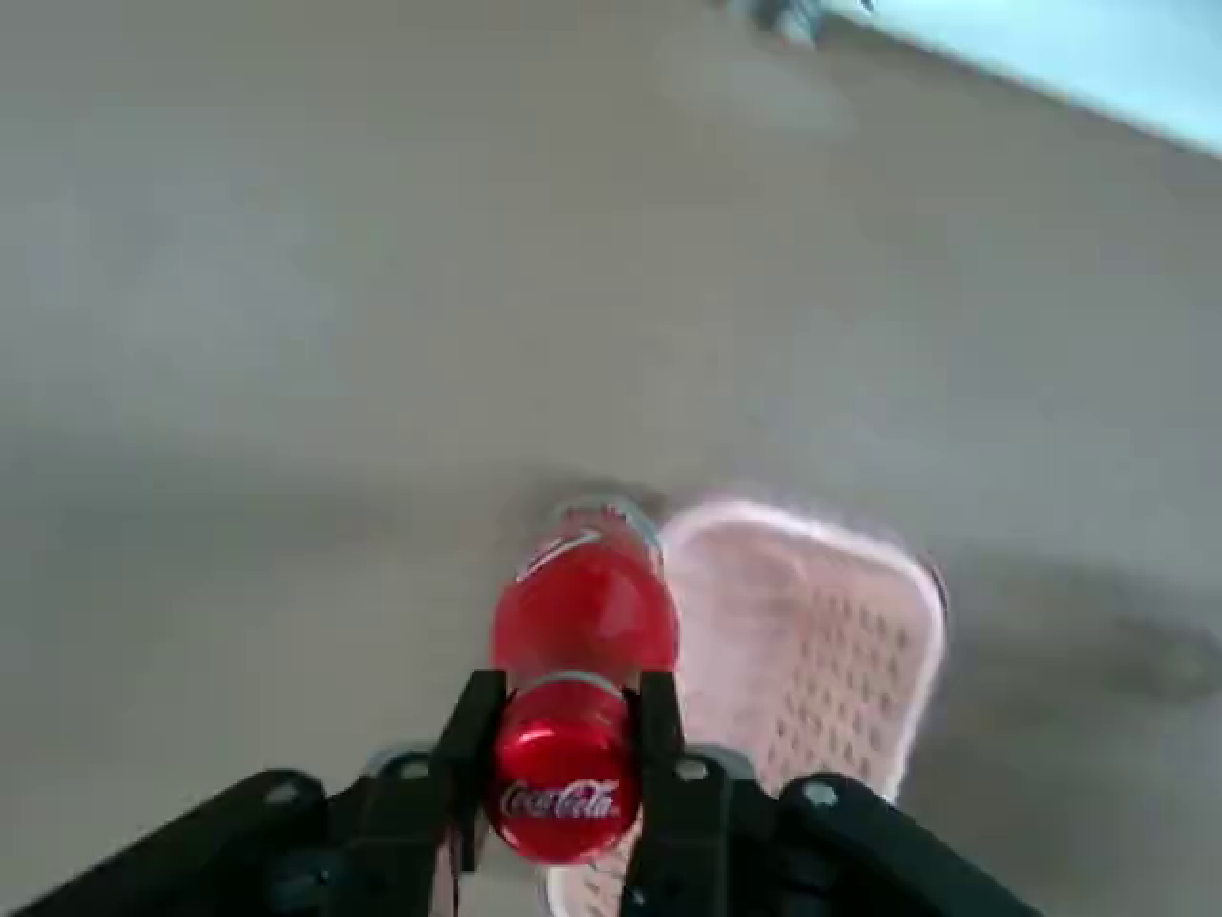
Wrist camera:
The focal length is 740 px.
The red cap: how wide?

2.3 centimeters

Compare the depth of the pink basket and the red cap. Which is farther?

The pink basket

